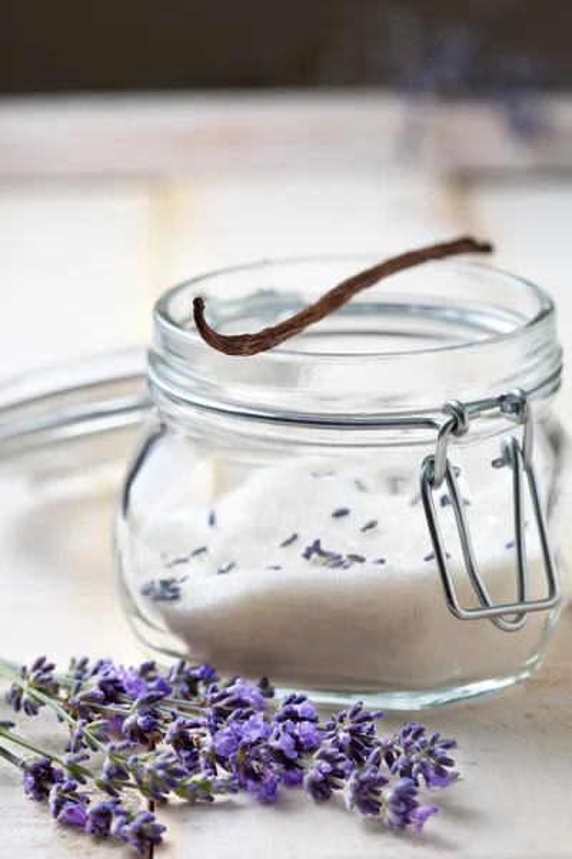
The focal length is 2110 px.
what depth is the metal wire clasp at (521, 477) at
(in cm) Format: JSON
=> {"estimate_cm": 51.4}
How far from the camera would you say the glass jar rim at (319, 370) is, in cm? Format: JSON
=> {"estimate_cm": 50.3}
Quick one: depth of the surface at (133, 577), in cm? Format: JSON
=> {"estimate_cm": 54.1}
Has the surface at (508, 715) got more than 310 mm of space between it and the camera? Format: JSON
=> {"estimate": true}
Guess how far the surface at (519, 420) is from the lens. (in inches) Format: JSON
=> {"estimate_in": 20.0}
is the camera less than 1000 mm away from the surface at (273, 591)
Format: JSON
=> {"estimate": true}
